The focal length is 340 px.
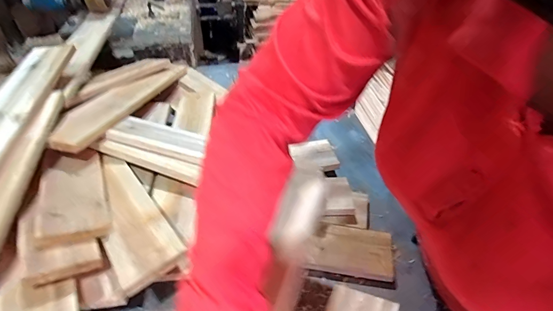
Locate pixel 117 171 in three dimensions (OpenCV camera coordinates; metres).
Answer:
(-0.265, 0.026, 0.567)

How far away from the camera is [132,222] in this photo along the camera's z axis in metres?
0.469

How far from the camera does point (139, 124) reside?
643 millimetres

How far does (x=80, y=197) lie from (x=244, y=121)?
1.070 ft

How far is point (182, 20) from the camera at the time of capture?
103.1 centimetres

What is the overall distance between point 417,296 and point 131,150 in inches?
19.82

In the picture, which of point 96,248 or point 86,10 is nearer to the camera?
point 96,248

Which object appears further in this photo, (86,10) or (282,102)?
(86,10)

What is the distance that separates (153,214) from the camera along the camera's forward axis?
47.4cm

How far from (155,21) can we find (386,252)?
92.2cm

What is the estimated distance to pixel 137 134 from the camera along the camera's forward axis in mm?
611

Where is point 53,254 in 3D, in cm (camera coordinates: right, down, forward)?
(-26.7, 11.8, 40.5)

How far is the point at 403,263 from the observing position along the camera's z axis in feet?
1.717

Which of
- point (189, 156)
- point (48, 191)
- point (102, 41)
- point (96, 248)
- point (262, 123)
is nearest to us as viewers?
point (262, 123)

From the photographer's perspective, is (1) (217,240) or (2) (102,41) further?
(2) (102,41)

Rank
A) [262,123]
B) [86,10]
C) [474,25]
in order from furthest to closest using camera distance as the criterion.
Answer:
[86,10] > [262,123] > [474,25]

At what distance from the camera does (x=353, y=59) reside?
0.257 meters

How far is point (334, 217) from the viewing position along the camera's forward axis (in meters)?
0.560

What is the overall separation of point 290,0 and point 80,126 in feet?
5.500

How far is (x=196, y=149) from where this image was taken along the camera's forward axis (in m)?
0.589

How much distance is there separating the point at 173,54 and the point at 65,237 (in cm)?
71.0

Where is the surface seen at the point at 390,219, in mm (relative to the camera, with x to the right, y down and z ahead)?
(200, 112, 591)

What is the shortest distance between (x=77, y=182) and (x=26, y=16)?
93.6 cm
